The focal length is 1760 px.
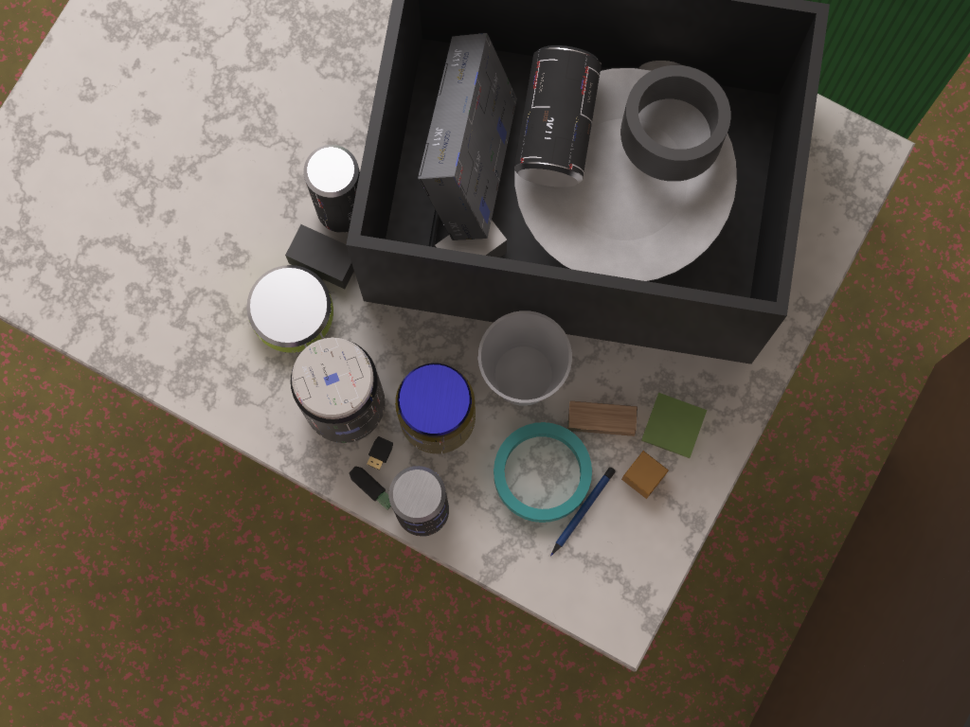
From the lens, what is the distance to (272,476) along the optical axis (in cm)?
248.0

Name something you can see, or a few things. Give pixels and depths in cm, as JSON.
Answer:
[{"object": "block", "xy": [321, 256], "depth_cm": 177.7}, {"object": "plug", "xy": [379, 452], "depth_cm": 176.4}]

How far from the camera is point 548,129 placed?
1.650 metres

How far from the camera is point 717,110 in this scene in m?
1.662

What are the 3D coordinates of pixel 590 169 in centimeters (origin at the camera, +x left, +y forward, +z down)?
(-10.4, 172.8, -19.0)

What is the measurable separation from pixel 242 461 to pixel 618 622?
0.892 meters

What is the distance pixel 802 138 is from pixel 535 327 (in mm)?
320

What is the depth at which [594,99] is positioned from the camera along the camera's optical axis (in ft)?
5.504

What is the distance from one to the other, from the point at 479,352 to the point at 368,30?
0.396 meters

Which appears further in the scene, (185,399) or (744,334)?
(185,399)

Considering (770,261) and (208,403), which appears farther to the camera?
(208,403)

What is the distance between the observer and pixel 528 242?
1.811 metres

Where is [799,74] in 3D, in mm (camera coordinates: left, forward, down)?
(-301, 1681, -276)

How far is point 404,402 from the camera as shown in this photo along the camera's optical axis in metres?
1.676

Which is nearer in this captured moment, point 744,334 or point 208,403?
point 744,334

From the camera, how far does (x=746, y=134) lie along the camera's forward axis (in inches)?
72.16

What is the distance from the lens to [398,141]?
178.1 centimetres

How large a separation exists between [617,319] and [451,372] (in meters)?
0.168
